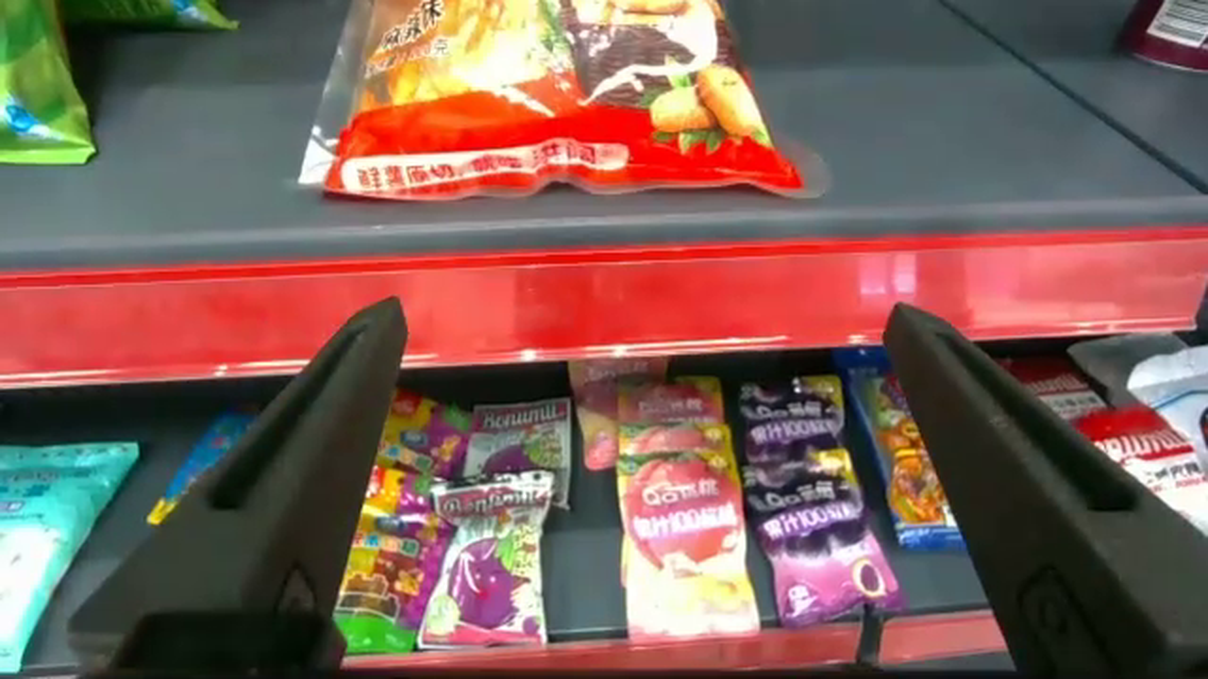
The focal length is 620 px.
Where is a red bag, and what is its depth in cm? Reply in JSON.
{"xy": [565, 95], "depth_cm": 21.6}
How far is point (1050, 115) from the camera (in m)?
0.28
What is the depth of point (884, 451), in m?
0.60
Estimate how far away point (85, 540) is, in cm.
57.9
